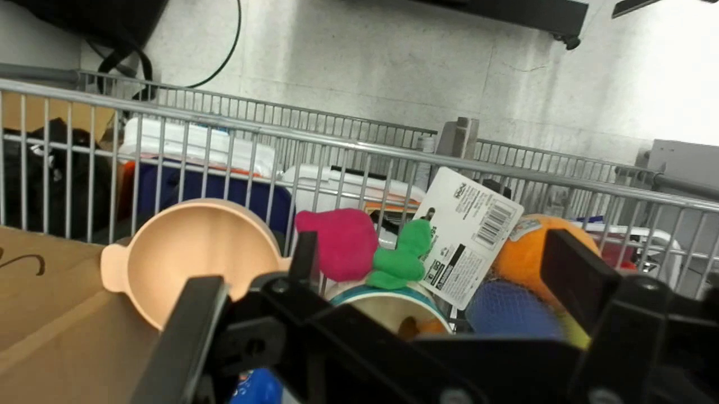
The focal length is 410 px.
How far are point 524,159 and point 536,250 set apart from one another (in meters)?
0.682

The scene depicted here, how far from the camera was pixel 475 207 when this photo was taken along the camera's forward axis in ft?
1.121

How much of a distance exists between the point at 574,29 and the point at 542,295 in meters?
0.814

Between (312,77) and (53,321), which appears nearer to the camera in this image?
(53,321)

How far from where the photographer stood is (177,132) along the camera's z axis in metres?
0.767

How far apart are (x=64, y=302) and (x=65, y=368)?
1.75 inches

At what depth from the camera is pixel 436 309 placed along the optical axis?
1.122 feet

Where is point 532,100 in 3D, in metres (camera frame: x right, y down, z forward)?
(0.437, -0.255, 1.037)

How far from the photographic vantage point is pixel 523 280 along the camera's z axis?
326mm

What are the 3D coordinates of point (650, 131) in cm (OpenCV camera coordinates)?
(74.5, -18.2, 105.3)

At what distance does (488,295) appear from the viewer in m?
0.335

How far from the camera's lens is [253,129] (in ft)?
1.152

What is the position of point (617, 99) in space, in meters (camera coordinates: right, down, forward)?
(0.650, -0.259, 1.037)

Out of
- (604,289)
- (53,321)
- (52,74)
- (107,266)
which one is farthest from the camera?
(52,74)

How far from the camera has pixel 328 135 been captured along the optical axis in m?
0.359

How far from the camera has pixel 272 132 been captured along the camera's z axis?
1.156ft

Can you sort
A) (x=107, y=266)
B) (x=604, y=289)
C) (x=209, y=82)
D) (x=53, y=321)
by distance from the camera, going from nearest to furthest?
(x=604, y=289) < (x=53, y=321) < (x=107, y=266) < (x=209, y=82)

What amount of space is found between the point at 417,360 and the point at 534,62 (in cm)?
109.6

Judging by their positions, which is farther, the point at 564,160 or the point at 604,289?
the point at 564,160

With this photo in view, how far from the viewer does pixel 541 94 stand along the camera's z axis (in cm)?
103.4

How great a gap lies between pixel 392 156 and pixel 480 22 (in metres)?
0.800

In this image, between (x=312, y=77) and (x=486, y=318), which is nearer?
(x=486, y=318)

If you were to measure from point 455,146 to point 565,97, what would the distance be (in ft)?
1.212
